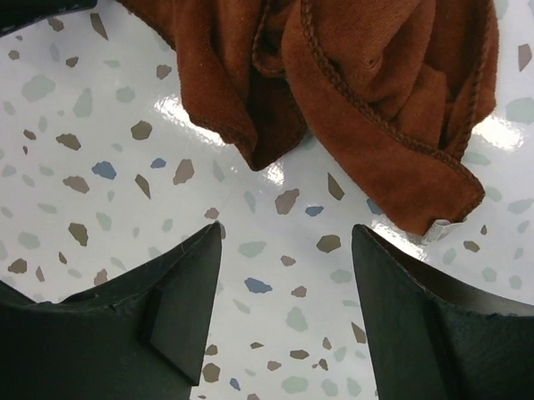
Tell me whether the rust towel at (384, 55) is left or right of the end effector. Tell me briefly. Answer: Right, I think.
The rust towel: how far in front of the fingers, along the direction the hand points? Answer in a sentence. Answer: I'd say 0.070 metres.
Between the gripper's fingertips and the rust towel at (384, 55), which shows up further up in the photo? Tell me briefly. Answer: In the photo, the rust towel at (384, 55) appears further up.
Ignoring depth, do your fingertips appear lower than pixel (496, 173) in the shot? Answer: Yes.
